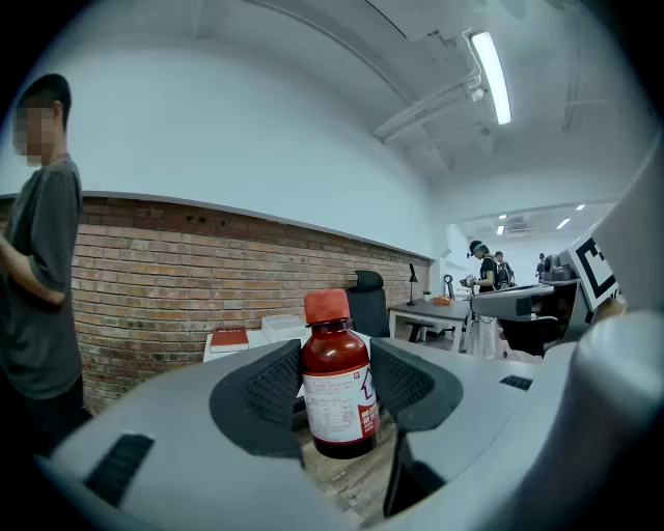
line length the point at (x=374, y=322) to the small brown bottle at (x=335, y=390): 118.0 cm.
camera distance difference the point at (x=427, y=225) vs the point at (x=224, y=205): 156.4 cm.
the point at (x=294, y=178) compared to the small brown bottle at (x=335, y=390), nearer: The small brown bottle at (x=335, y=390).
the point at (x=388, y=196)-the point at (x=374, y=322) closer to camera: The point at (x=374, y=322).
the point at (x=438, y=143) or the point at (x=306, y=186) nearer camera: The point at (x=306, y=186).
